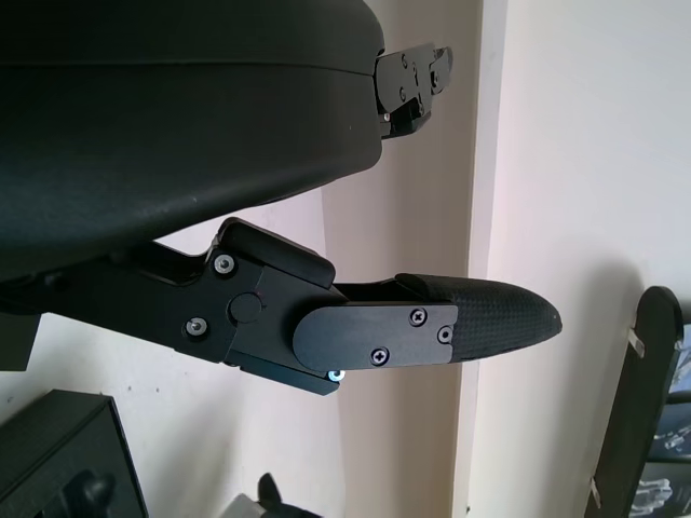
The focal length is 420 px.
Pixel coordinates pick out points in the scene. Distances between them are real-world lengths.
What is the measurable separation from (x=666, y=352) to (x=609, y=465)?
1.333ft

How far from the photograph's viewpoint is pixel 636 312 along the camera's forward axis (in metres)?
0.784

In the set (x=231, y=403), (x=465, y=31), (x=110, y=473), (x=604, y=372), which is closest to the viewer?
(x=110, y=473)

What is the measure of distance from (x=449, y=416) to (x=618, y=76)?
71.7 cm

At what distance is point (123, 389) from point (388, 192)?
50.7 centimetres

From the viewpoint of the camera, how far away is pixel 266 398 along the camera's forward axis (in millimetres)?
531

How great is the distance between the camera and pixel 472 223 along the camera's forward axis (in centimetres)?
68.7

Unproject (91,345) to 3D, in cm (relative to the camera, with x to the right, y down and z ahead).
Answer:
(-15.2, 5.4, 25.2)

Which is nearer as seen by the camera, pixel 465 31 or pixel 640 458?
pixel 465 31

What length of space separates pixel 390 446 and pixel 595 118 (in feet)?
2.582

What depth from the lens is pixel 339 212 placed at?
0.710 m

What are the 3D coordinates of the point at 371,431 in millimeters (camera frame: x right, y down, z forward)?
(62, 399, 959)

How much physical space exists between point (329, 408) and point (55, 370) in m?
0.696

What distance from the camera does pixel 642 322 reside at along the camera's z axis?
0.770 metres

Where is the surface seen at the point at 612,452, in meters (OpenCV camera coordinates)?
(0.609, 0.448, 0.952)

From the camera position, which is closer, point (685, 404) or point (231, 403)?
point (231, 403)

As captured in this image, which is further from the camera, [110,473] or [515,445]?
[515,445]

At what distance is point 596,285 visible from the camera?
2.517 ft

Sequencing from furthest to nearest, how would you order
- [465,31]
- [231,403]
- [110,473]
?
1. [465,31]
2. [231,403]
3. [110,473]

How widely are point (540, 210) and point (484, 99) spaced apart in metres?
0.218

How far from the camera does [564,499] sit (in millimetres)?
1053

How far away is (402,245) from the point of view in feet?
2.405

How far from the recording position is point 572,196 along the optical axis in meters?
0.697
